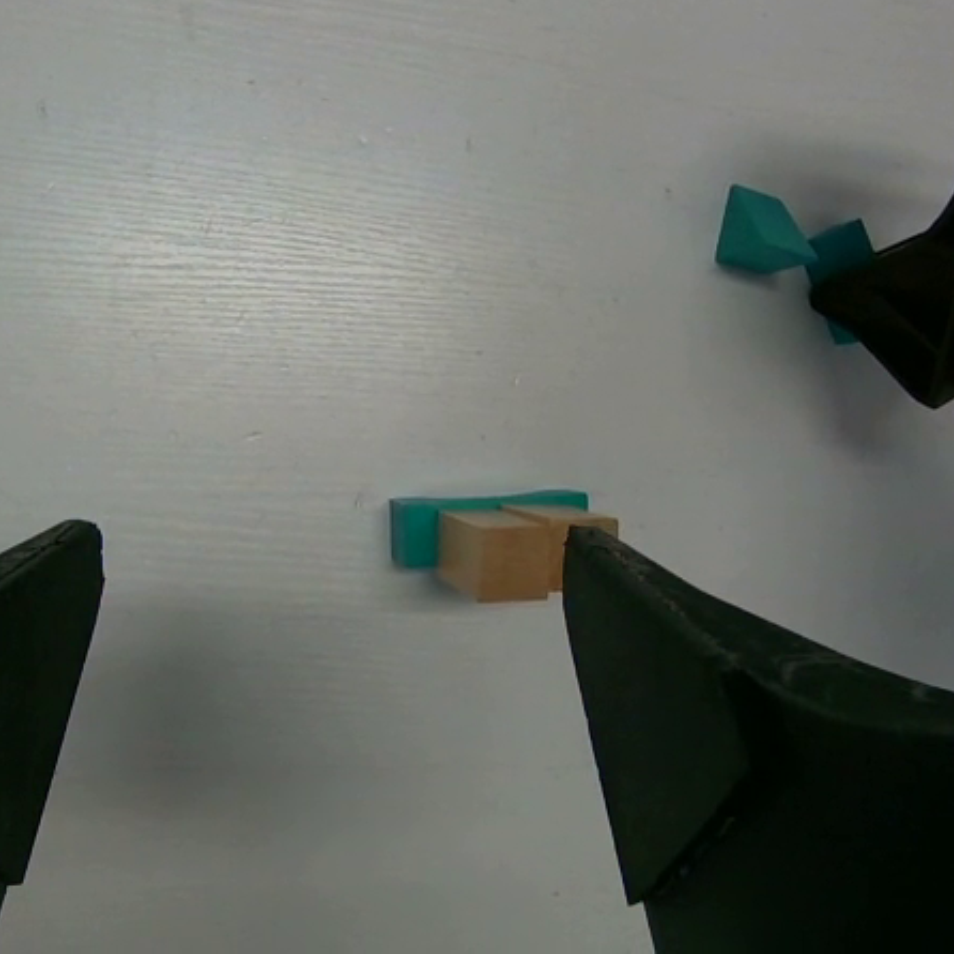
**Question:** From where this photo was taken, how far away is the tan block at pixel x=495, y=552 in m?
**Answer:** 0.271

**Question:** For a two-finger grasp, how wide is the teal block at pixel x=762, y=238 in m?
**Answer:** 0.034

**Question:** Between the teal slab at pixel x=413, y=516 and the tan block at pixel x=495, y=552, how far is it in m?
**Answer:** 0.054

**Question:** From this vantage point, how far off is the teal slab at pixel x=413, y=516 in m?
**Answer:** 0.319

